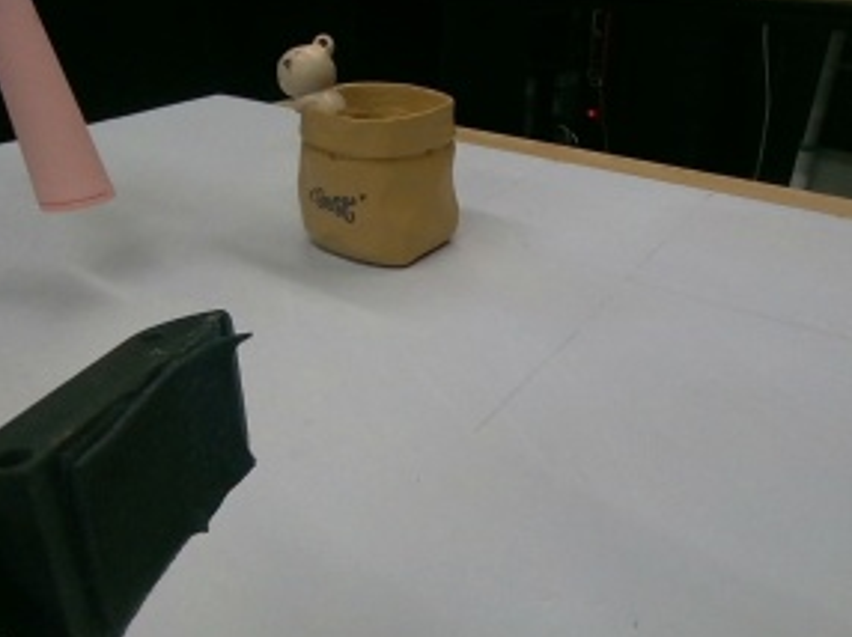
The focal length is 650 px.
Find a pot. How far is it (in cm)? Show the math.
Location: (376, 174)
Edge pixels: (299, 174), (451, 174)
Span in pixels = 451 − 299 = 152 px
Actual span ≈ 7.6 cm
Depth = focal length × actual span ÷ span in pixels = 650 × 7.6 ÷ 152 = 32.5 cm
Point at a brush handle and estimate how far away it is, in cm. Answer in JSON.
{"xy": [22, 78], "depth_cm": 27.0}
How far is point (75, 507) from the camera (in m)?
0.06
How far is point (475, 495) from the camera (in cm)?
20.0
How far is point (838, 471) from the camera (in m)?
0.21
